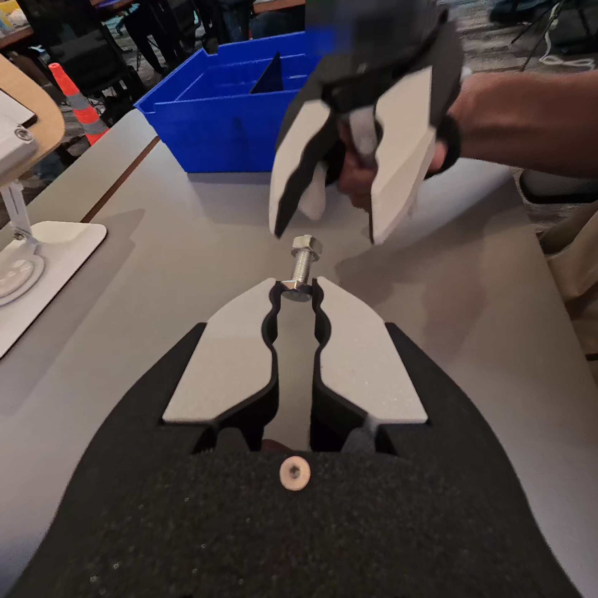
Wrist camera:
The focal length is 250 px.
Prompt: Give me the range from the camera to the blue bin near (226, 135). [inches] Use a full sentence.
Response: The blue bin near (226, 135) lies at roughly 13.4 inches from the camera.

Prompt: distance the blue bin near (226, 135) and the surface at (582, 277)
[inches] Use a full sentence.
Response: A straight line from the blue bin near (226, 135) to the surface at (582, 277) would be 16.5 inches long.

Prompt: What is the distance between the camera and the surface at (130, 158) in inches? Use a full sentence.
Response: Judging by eye, the surface at (130, 158) is 19.0 inches from the camera.

